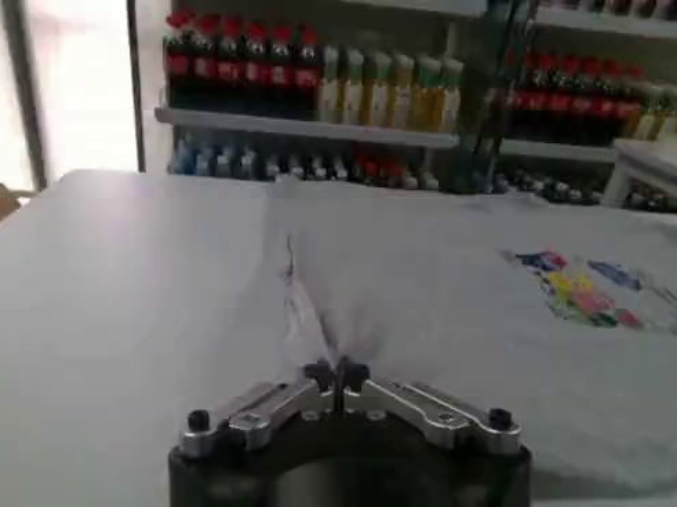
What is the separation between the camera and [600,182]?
1627mm

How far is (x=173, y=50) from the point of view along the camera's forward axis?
47.63 inches

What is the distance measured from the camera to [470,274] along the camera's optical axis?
0.449 metres

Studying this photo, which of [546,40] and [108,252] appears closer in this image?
[108,252]

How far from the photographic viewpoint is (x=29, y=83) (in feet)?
5.617

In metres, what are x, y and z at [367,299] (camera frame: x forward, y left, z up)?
(0.384, -0.023, -0.039)

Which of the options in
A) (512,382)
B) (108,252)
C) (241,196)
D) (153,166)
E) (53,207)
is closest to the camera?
(512,382)

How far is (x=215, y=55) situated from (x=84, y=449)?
120.8 centimetres

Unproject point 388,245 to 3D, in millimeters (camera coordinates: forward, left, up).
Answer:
(480, -50, 8)

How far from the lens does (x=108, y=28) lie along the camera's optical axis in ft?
5.555

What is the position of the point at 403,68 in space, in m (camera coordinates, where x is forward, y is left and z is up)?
(1.305, -0.180, 0.524)

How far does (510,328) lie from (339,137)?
105.2cm

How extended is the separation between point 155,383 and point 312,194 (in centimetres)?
35.7

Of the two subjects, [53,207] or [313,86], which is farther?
[313,86]

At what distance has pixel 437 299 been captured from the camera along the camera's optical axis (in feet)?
1.309

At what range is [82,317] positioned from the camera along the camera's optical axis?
1.045ft

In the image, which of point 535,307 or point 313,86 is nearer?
point 535,307

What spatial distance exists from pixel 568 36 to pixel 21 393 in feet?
6.081

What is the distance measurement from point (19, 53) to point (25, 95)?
0.156m

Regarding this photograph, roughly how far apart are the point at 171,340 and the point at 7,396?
0.099m

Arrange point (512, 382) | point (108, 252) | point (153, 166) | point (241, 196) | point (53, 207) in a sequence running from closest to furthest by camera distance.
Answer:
point (512, 382) < point (108, 252) < point (53, 207) < point (241, 196) < point (153, 166)

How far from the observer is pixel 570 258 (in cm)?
51.0

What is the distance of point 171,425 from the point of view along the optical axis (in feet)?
0.813
